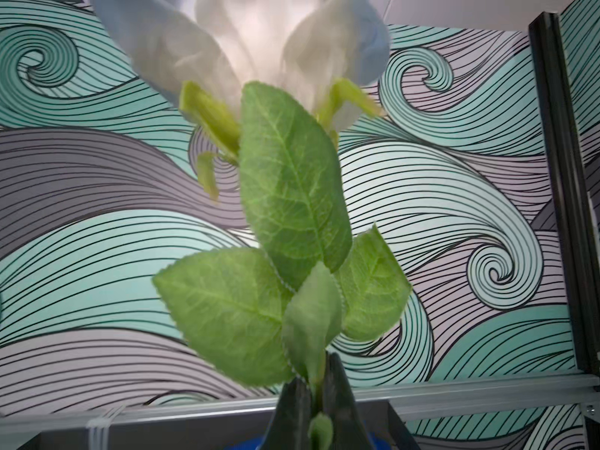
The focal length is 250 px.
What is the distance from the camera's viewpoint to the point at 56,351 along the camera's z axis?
1.123 ft

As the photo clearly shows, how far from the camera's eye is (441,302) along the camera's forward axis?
376 mm

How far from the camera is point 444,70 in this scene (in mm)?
426

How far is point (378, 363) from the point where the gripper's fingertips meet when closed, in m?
0.317

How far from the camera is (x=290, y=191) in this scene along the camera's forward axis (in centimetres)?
8.6

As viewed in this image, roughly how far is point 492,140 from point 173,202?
0.523m

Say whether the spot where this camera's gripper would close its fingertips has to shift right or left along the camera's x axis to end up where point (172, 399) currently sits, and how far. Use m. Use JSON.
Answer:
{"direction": "left", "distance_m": 0.171}

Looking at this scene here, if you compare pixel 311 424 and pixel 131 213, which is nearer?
pixel 311 424

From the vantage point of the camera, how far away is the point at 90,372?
34.1 cm

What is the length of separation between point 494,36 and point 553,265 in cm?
39.1

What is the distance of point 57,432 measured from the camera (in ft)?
1.002

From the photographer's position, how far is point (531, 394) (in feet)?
1.133

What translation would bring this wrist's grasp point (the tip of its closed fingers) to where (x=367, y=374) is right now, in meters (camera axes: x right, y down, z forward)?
(0.092, 0.149, 0.262)

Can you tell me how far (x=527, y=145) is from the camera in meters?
0.417

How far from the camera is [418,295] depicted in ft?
1.233

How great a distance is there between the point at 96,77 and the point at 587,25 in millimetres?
762

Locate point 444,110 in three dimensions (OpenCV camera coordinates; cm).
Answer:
(24.6, -18.2, 41.6)

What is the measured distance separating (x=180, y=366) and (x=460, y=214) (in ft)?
1.517

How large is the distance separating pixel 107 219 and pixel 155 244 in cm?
7.4

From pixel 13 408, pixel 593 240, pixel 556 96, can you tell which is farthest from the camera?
pixel 556 96

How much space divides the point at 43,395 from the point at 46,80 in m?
0.401

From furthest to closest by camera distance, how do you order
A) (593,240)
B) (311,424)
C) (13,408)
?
(593,240) > (13,408) > (311,424)

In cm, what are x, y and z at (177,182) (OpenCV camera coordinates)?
(-17.6, -5.9, 37.4)

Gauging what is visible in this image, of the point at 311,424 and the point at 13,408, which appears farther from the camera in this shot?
the point at 13,408

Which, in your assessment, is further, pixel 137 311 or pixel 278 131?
pixel 137 311

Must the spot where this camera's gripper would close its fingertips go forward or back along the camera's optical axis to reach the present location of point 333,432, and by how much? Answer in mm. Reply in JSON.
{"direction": "back", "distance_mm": 34}

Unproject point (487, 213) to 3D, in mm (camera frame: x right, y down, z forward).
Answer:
(306, -18, 397)
